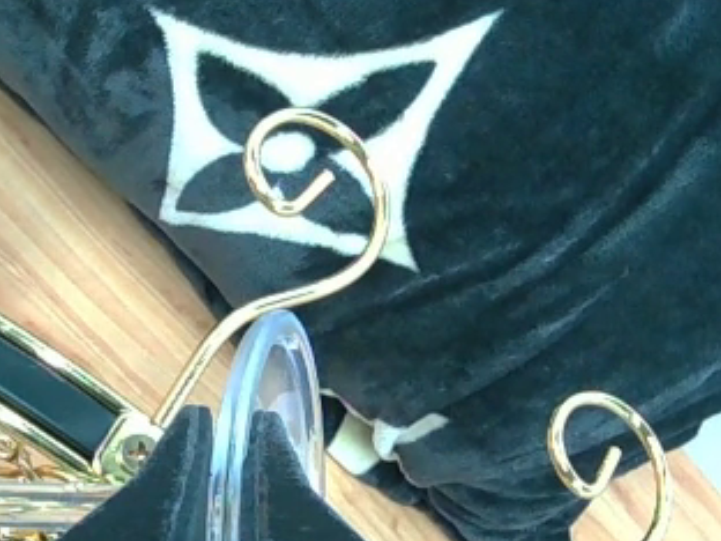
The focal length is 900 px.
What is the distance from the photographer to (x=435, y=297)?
1.292 feet

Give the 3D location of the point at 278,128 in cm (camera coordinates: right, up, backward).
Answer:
(-3.4, 5.8, -36.9)

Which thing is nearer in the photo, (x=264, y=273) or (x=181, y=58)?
(x=181, y=58)

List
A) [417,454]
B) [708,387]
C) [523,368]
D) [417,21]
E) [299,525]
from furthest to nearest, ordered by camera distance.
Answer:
1. [417,454]
2. [708,387]
3. [523,368]
4. [417,21]
5. [299,525]

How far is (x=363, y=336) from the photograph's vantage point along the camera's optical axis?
0.423 m

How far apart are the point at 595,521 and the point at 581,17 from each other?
0.451 meters

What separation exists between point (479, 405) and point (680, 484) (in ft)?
1.364

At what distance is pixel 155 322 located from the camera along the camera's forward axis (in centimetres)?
50.3

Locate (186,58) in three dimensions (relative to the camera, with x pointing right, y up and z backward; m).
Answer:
(-0.071, 0.085, -0.362)

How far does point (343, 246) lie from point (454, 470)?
151 mm

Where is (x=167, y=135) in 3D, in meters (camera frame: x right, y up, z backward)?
(-0.084, 0.059, -0.388)

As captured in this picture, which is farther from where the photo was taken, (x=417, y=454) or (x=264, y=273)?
(x=417, y=454)

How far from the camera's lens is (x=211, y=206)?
40.4 cm

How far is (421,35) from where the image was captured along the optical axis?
344mm

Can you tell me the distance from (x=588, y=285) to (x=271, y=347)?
0.818 feet

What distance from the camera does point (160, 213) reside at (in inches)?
16.98

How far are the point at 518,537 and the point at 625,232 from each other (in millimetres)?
254

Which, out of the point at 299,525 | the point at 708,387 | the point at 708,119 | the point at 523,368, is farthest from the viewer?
the point at 708,387

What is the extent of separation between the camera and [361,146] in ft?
1.170

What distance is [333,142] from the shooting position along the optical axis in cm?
36.6

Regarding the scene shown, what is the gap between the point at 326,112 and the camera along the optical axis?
1.183 feet

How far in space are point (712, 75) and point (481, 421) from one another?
18.2cm

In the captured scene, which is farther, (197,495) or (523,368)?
(523,368)
